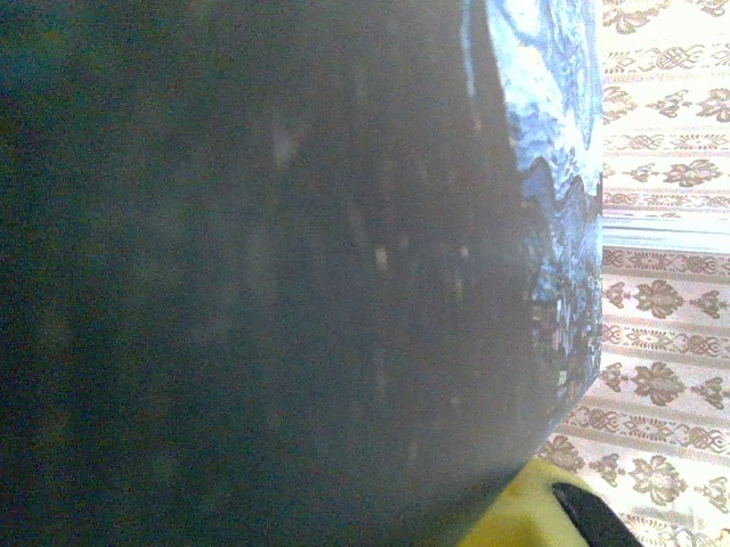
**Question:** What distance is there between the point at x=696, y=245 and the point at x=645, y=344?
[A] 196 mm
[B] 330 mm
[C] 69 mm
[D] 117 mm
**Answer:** A

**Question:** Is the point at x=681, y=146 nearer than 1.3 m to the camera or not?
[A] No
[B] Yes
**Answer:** B

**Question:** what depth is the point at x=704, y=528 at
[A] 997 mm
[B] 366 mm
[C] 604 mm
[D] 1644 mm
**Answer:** C

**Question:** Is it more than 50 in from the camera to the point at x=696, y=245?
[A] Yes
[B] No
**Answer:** B

